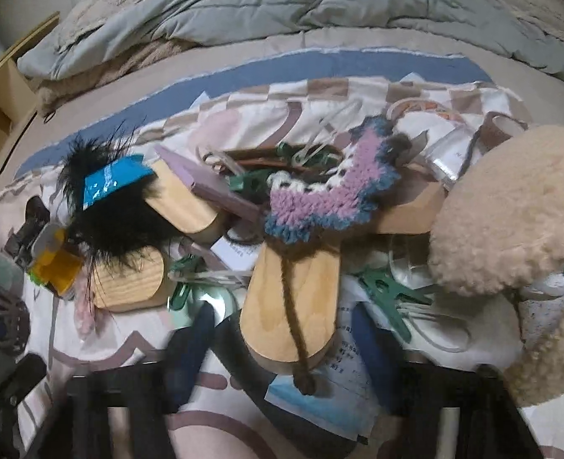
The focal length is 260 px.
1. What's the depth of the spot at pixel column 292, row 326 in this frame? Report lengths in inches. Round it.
4 in
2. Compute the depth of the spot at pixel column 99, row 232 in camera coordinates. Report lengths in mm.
172 mm
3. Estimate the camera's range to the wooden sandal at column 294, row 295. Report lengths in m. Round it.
0.12 m
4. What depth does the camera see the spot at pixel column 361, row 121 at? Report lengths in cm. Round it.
21 cm
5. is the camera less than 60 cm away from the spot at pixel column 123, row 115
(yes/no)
yes
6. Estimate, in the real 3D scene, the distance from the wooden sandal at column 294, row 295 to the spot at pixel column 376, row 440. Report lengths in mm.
112 mm
